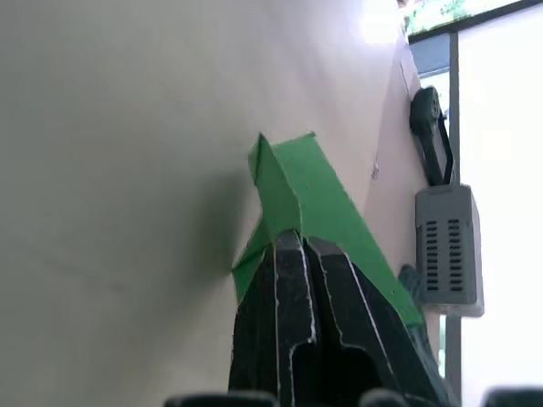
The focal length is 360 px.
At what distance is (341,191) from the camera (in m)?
0.156

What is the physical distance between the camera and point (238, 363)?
60 mm

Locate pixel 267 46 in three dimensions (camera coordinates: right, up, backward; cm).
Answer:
(-0.2, 9.8, -22.3)

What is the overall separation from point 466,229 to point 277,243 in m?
0.478

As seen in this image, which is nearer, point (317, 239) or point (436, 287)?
point (317, 239)

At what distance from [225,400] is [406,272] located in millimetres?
433

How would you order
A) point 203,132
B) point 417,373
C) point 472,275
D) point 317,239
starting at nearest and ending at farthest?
point 417,373 < point 317,239 < point 203,132 < point 472,275

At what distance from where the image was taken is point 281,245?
0.266 ft

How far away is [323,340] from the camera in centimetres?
6.1

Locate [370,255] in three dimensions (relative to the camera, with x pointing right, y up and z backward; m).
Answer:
(0.037, -0.019, -0.133)

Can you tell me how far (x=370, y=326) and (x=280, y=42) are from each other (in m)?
0.218

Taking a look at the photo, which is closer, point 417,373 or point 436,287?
point 417,373

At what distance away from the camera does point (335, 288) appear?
0.067 m

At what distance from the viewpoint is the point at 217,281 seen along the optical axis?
0.155m

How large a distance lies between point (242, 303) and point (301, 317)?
0.016 m

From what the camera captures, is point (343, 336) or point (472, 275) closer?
point (343, 336)

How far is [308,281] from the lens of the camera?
70mm

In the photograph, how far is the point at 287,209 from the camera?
0.114 metres

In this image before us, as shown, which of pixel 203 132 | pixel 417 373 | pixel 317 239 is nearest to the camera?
pixel 417 373

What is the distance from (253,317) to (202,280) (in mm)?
88

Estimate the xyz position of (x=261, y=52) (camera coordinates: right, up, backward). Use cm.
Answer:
(-0.6, 9.2, -21.6)

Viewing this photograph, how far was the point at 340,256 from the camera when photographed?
0.077m
